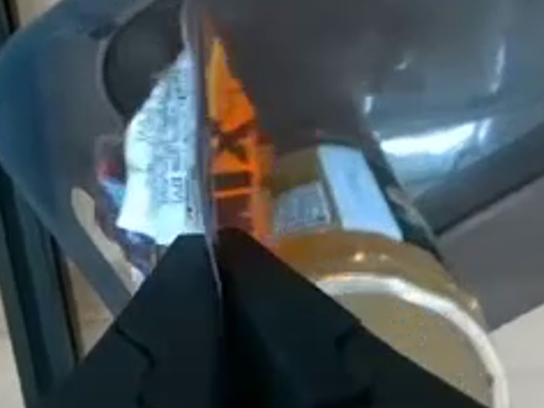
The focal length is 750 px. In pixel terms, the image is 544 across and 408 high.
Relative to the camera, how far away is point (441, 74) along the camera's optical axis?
25.3cm

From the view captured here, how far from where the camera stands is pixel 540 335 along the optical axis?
0.924ft

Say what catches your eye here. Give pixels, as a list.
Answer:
- jar (351, 252)

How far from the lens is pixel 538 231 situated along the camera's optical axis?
27.0 centimetres

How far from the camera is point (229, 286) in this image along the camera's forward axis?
0.089 m

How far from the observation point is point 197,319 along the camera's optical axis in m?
0.079

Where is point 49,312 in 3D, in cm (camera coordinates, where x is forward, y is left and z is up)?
(26.5, 8.0, -3.9)

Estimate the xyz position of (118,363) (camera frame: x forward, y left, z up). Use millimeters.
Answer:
(67, 14, -14)

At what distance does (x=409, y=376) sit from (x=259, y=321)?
0.016 m

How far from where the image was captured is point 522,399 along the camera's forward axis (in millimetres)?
289

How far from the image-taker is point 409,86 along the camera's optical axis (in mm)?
254

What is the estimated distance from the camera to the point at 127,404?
61mm
